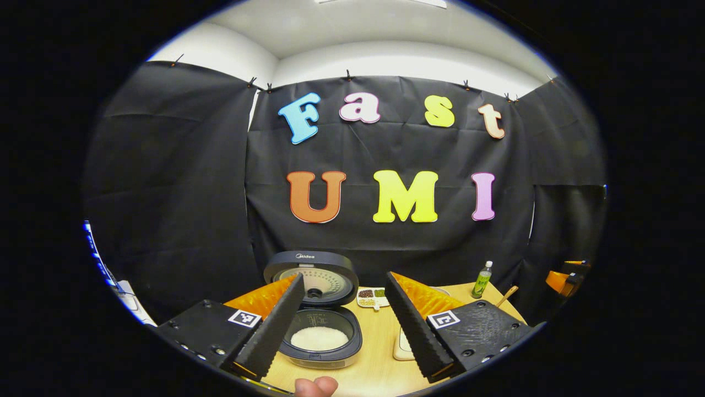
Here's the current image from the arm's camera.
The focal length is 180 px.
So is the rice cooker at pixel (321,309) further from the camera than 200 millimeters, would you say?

yes

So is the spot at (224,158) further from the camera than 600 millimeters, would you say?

yes

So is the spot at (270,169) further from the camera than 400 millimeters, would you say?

yes

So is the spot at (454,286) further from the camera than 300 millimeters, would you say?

yes

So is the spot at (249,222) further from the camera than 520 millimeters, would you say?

yes

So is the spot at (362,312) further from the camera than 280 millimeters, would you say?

yes

